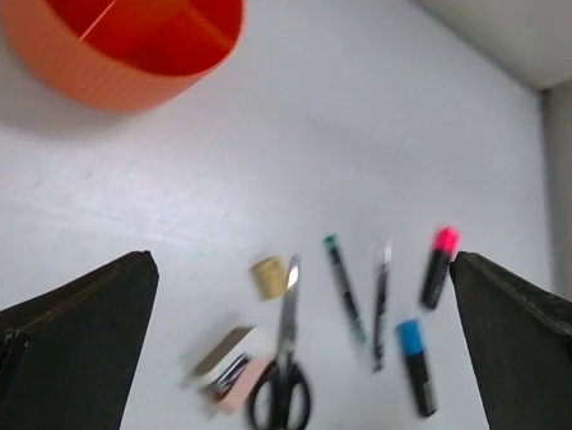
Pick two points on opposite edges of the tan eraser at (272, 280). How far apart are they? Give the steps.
Physical size ≈ 3.5 cm
Opposite edges: (264, 259), (278, 296)
Size in pixels = √((278 - 264)² + (296 - 259)²) = 40 px
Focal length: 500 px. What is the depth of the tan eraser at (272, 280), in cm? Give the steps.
Depth = focal length · physical size / size in pixels = 500 · 3.5 / 40 = 43.8 cm
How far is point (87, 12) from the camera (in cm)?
31.2
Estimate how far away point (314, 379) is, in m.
0.458
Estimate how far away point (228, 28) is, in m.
0.360
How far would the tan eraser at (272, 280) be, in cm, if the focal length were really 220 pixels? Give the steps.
Depth = focal length · physical size / size in pixels = 220 · 3.5 / 40 = 19.2 cm
